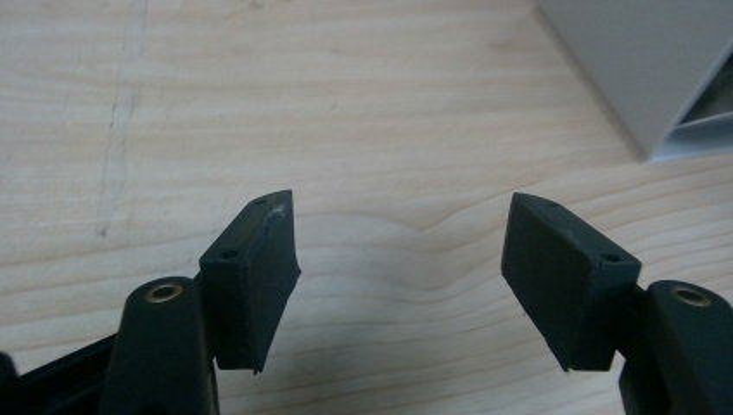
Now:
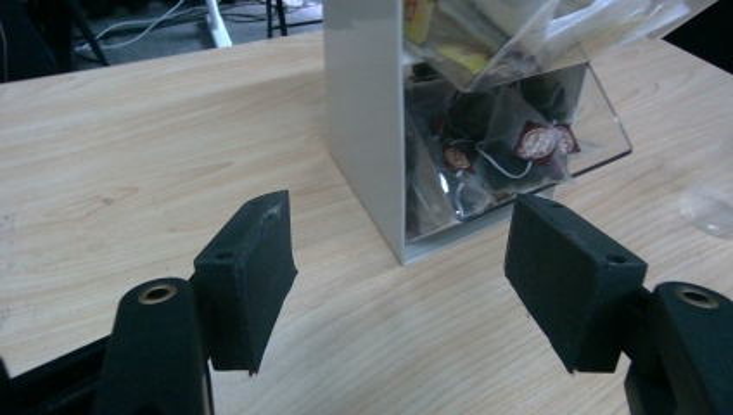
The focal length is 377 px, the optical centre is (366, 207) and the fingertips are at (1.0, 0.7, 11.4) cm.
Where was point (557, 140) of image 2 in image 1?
out of view
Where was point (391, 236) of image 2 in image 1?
[632, 120]
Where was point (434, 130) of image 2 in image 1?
out of view
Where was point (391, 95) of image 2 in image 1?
out of view
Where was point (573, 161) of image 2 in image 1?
out of view
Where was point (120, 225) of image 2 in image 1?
[270, 33]
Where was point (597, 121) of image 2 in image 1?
out of view
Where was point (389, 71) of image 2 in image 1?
out of view
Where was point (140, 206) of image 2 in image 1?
[296, 18]
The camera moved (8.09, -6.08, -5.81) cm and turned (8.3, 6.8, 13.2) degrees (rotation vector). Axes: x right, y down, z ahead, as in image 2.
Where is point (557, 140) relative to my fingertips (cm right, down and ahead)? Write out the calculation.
In image 1: out of view, so can't triangulate
Estimated depth ~ 19.4 cm
Right of the camera = (x - centre x) * depth / focal length = (557 - 366) * 19.4 / 377 = 9.8 cm
Down from the camera = (y - centre y) * depth / focal length = (140 - 207) * 19.4 / 377 = -3.4 cm
From the fingertips = (right, down, depth) - fingertips = (9.8, -3.4, 19.4) - (1.0, 0.7, 11.4) = (8.8, -4.1, 8.0) cm
If I closed now, would that point be between the fingertips? no
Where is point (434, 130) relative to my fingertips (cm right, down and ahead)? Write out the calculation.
In image 1: out of view, so can't triangulate
Estimated depth ~ 21.7 cm
Right of the camera = (x - centre x) * depth / focal length = (434 - 366) * 21.7 / 377 = 3.9 cm
Down from the camera = (y - centre y) * depth / focal length = (130 - 207) * 21.7 / 377 = -4.4 cm
From the fingertips = (right, down, depth) - fingertips = (3.9, -4.4, 21.7) - (1.0, 0.7, 11.4) = (2.9, -5.1, 10.3) cm
If I closed now, would that point be between the fingertips? no
